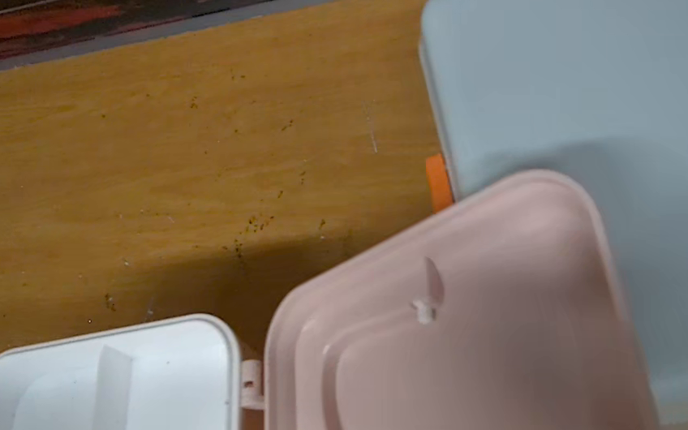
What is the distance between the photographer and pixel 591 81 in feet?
0.753

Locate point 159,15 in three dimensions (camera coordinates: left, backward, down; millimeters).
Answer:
(197, -617, -195)

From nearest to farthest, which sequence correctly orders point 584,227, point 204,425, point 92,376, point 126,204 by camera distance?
point 584,227, point 204,425, point 92,376, point 126,204

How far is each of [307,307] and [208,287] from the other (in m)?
0.210

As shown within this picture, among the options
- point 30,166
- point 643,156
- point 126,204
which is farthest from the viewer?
point 30,166

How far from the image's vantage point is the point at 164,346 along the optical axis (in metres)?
0.271

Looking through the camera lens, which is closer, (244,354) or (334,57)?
(244,354)

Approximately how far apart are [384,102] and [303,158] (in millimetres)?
80

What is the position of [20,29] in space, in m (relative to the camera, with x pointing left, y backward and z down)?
(0.363, -0.651, -0.190)

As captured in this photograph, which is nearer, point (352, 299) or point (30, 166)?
point (352, 299)

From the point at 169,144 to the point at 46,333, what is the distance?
188mm

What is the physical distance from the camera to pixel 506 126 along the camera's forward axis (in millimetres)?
234

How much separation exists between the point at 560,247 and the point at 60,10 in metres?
0.616

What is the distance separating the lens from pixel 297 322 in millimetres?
244

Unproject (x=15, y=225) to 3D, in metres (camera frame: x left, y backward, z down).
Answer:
(0.314, -0.531, 0.012)

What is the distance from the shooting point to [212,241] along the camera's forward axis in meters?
0.452

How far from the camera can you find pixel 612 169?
208mm

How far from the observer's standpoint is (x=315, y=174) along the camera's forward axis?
454 mm

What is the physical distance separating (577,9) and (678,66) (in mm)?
51

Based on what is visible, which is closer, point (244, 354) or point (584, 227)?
point (584, 227)

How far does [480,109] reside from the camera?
0.243 meters

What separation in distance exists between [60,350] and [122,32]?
0.457 meters

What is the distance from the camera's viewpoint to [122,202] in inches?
19.83
